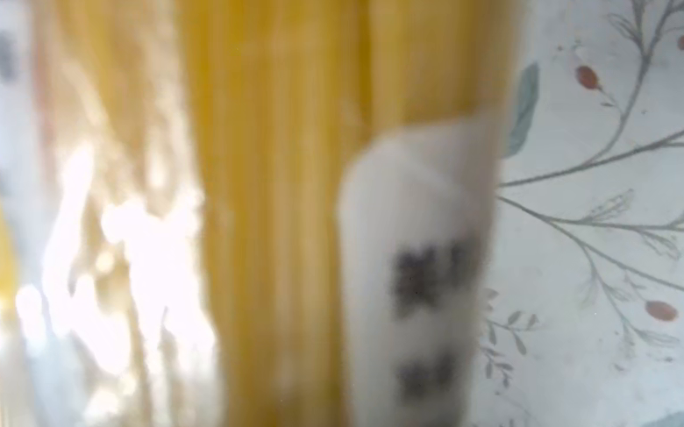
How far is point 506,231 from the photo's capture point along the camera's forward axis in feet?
0.72

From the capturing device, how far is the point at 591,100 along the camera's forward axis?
0.20 m

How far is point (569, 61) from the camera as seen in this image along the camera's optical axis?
199 mm

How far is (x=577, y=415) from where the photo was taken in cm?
22.4

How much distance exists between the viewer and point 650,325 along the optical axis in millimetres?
208

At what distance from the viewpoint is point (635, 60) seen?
19.2 cm

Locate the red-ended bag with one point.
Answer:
[244, 22]

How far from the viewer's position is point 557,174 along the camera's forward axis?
0.685 ft

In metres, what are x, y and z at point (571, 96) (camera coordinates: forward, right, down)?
(0.201, 0.075, -0.037)

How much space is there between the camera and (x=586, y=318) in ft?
0.71

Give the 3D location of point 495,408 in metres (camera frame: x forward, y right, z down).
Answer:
(0.235, 0.053, 0.061)
